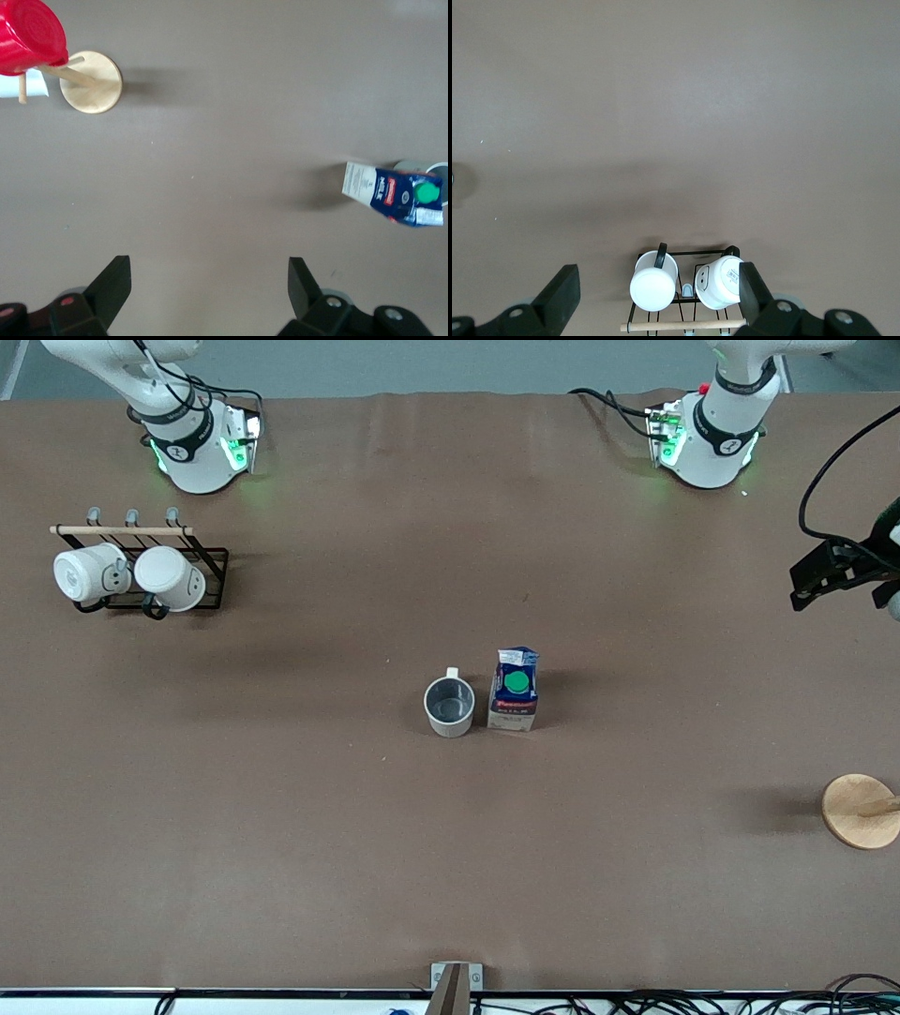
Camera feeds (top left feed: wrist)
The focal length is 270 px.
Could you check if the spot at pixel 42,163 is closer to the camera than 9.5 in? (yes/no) No
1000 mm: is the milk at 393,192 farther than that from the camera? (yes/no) No
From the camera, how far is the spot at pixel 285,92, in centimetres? 57.5 cm
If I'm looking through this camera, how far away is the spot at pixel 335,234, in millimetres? 623 mm
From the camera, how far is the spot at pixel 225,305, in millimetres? 644 mm
